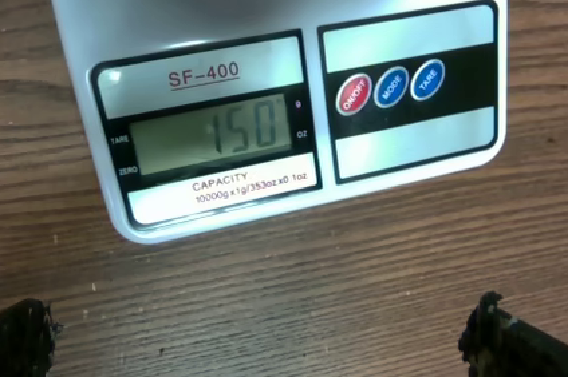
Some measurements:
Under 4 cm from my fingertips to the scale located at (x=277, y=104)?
Nope
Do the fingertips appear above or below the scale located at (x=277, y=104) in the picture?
Below
